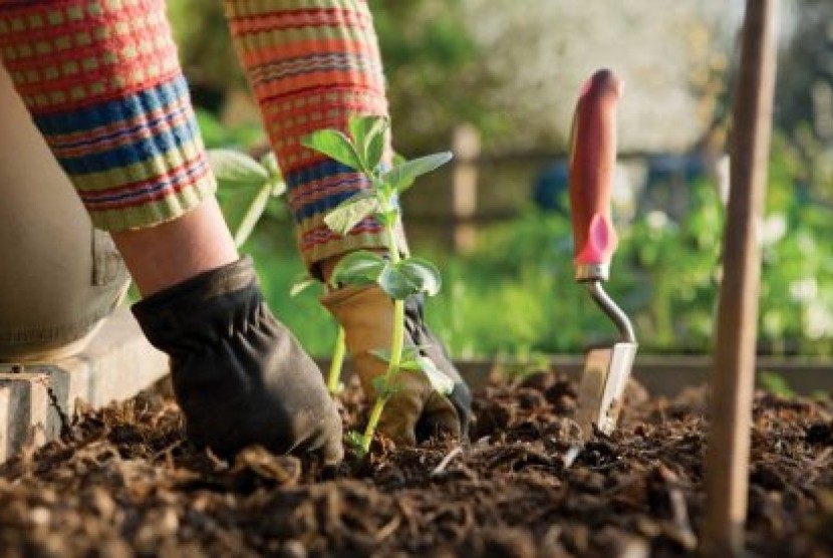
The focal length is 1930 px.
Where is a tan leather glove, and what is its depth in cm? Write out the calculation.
Location: (413, 386)
Opposite edges: (345, 288), (458, 437)
Size in the image = √((458 - 345)² + (437 - 288)²) = 187 px
Real size ≈ 13.4 cm
Depth = focal length × real size / size in the image = 1930 × 13.4 / 187 = 138.3 cm
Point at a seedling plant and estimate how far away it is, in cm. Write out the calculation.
Location: (388, 261)
Opposite edges: (364, 116), (367, 451)
Size in the image = √((367 - 364)² + (451 - 116)²) = 335 px
Real size ≈ 22.1 cm
Depth = focal length × real size / size in the image = 1930 × 22.1 / 335 = 127.3 cm
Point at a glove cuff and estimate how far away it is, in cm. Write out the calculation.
Location: (200, 306)
Opposite edges: (142, 330), (257, 283)
Size in the image = √((257 - 142)² + (330 - 283)²) = 124 px
Real size ≈ 7.8 cm
Depth = focal length × real size / size in the image = 1930 × 7.8 / 124 = 121.4 cm
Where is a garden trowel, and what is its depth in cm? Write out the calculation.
Location: (597, 247)
Opposite edges: (594, 75), (603, 431)
Size in the image = √((603 - 594)² + (431 - 75)²) = 356 px
Real size ≈ 26.0 cm
Depth = focal length × real size / size in the image = 1930 × 26.0 / 356 = 141.0 cm
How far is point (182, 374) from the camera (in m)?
1.209
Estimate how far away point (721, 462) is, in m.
1.005
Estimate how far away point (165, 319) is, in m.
1.195
